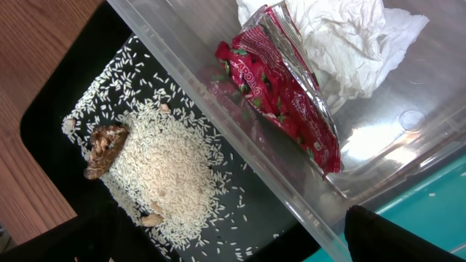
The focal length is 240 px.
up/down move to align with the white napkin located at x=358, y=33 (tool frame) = 0.06 m up
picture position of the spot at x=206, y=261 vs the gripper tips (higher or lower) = Lower
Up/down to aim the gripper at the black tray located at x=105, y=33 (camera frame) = Up
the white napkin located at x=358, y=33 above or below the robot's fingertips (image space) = Above
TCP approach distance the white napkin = 0.10 m
